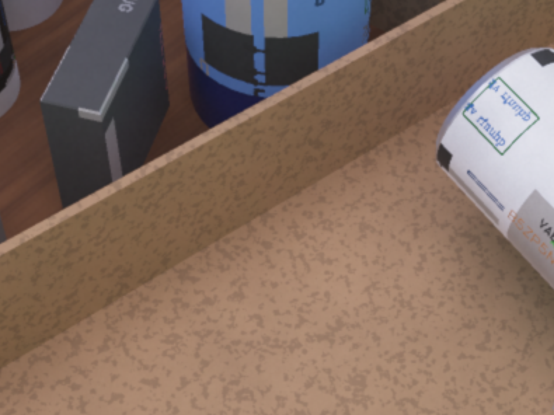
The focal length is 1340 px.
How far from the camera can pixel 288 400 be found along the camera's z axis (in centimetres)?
56.6

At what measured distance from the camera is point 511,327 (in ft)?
1.924

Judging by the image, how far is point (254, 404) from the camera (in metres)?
0.565

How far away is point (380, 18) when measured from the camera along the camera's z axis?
0.692 meters

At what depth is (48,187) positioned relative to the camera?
63.8 cm
